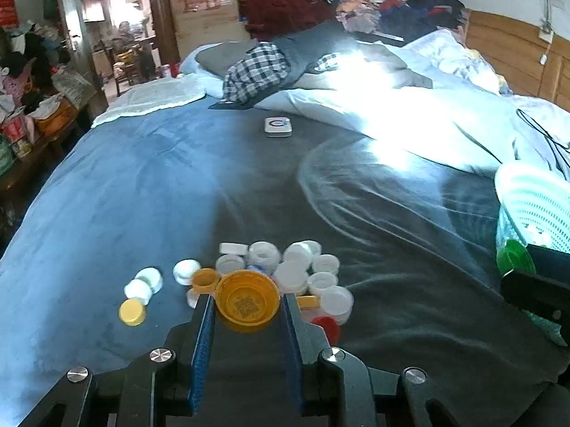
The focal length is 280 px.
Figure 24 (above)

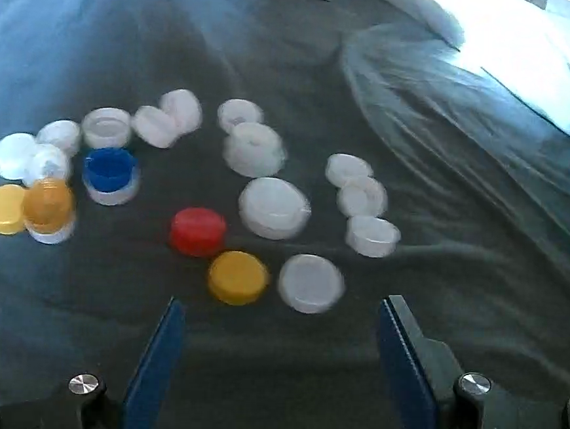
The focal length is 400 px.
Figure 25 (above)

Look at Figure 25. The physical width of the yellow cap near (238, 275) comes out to 3 cm.
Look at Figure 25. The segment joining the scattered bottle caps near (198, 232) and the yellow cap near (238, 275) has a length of 3 cm.
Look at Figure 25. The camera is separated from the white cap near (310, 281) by 21 cm.
